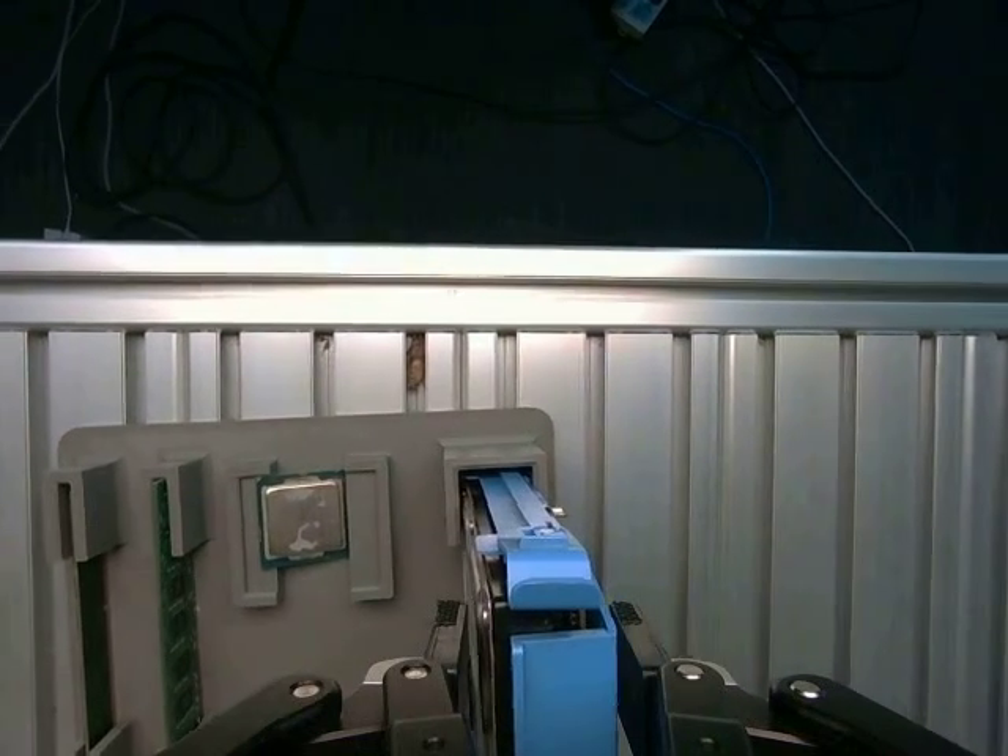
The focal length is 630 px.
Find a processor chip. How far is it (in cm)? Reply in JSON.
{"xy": [303, 507], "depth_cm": 25.4}
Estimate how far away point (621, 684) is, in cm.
12.4
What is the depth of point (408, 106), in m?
1.08
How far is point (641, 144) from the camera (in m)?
1.11
